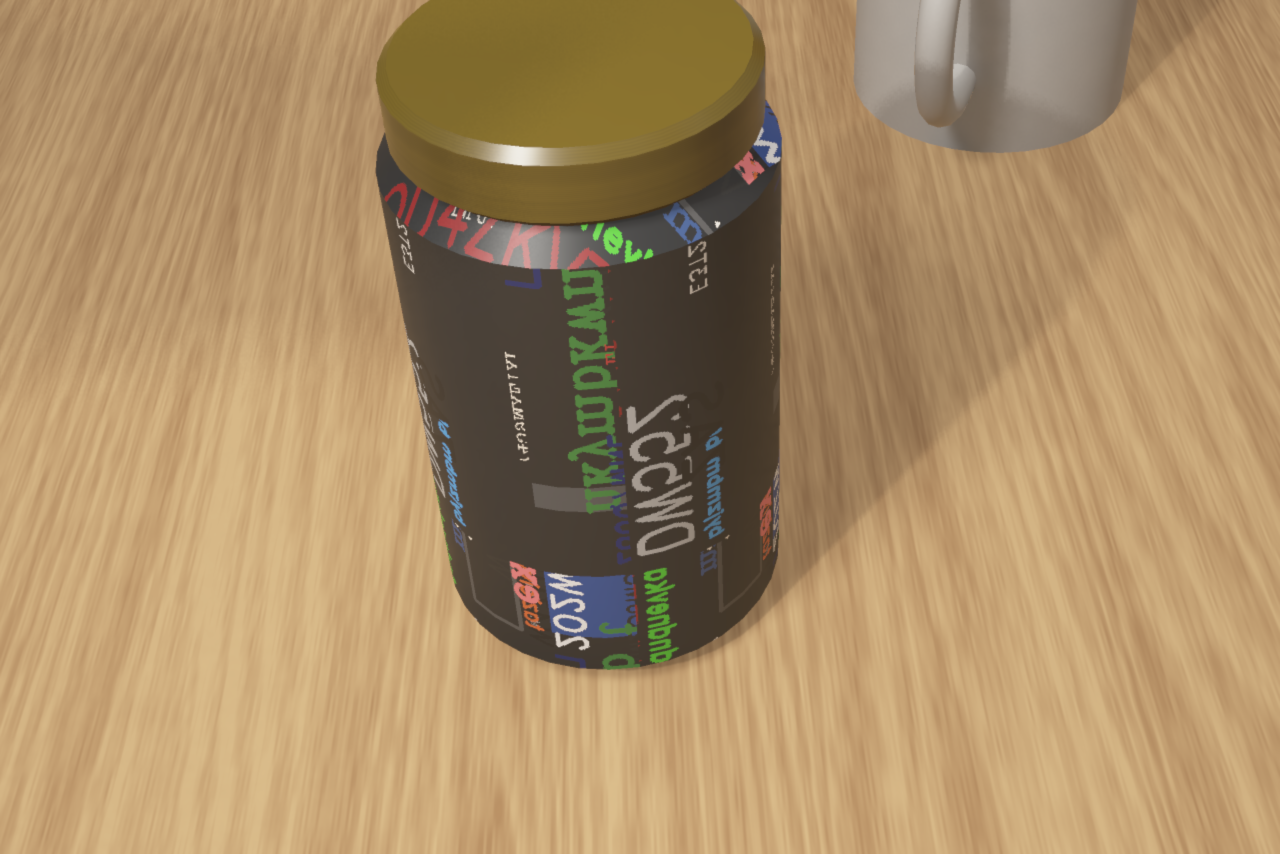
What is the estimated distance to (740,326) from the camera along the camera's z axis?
29.6 cm

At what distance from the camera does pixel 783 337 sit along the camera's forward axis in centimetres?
42.4

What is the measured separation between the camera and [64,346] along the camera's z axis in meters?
0.436

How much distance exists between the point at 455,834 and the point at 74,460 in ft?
0.486

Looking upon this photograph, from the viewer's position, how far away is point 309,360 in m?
0.427

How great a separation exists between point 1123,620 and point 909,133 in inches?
7.32

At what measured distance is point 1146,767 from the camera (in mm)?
324

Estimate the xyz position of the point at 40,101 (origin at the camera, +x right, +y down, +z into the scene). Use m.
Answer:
(-0.188, -0.102, 0.526)

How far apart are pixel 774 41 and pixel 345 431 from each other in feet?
0.684

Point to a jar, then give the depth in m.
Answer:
(592, 312), 0.278 m

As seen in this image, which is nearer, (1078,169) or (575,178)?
(575,178)

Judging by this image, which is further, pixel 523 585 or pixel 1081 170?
pixel 1081 170

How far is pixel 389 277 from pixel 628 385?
177mm

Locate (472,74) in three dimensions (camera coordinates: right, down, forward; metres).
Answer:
(-0.028, -0.059, 0.279)

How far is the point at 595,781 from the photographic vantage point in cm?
32.8

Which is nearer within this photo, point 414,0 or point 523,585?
point 523,585

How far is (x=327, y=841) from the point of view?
0.321m

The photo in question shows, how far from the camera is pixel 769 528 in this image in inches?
13.57
